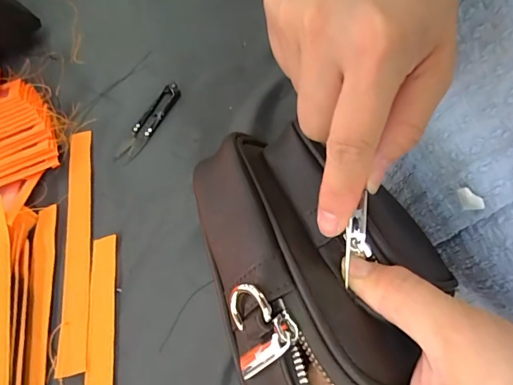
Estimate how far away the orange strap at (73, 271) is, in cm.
32.8
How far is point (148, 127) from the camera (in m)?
0.387
